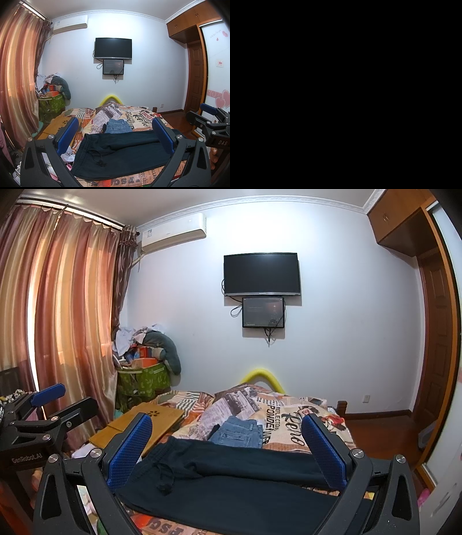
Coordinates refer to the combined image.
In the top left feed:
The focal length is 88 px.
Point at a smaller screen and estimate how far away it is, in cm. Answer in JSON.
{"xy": [113, 67], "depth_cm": 153.8}
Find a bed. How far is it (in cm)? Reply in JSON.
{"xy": [143, 115], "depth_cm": 84.8}
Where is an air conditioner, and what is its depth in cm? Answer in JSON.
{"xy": [70, 24], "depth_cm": 114.9}
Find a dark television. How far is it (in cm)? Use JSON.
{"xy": [113, 48], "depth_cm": 144.8}
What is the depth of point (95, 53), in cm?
144.8
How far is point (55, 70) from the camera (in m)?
1.487
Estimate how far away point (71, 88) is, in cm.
160.9
